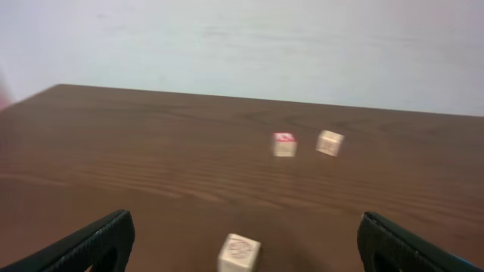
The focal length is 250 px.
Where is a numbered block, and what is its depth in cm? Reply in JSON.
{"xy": [330, 139], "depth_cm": 41.8}
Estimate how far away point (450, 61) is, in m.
0.565
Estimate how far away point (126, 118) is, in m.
0.513
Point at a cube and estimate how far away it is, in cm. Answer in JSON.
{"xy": [284, 143], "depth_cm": 41.2}
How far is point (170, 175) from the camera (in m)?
0.370
